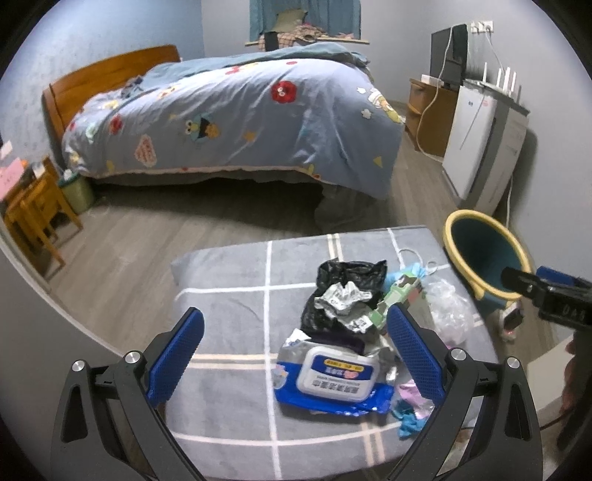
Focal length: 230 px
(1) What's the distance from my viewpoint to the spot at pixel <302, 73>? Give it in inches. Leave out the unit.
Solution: 20.9
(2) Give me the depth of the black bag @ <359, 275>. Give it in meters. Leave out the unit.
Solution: 0.327
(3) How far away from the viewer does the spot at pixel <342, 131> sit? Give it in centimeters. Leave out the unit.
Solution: 55.7
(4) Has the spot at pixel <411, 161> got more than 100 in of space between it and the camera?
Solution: no
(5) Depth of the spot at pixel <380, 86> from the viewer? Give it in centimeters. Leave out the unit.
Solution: 230.5
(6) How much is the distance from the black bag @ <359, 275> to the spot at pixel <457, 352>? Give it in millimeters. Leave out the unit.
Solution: 267
